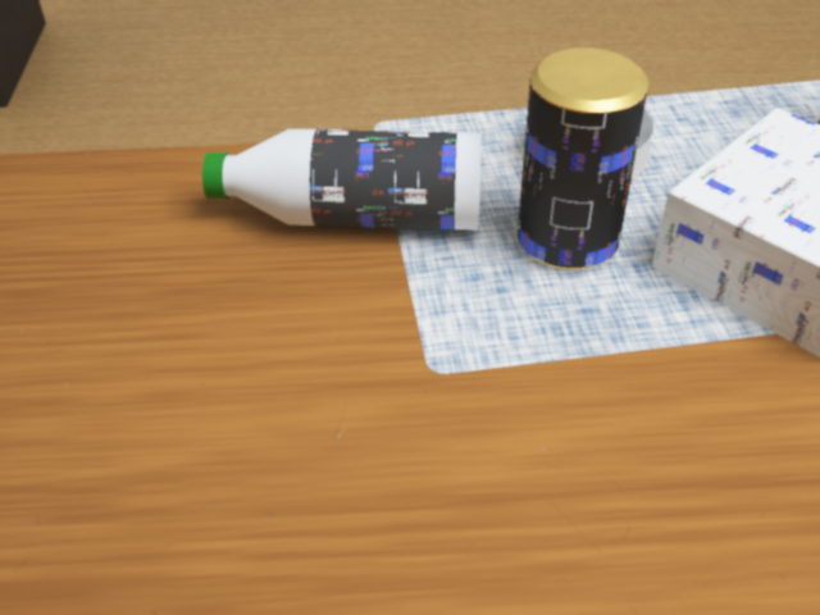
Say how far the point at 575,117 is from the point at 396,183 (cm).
12.3

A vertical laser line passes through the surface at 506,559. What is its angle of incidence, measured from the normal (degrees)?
0

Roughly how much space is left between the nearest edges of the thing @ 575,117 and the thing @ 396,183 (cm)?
2.6

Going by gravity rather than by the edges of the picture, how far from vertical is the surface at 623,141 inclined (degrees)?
0

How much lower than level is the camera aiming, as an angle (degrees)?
44

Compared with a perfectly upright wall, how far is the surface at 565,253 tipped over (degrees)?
0

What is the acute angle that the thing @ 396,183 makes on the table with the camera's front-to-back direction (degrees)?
86

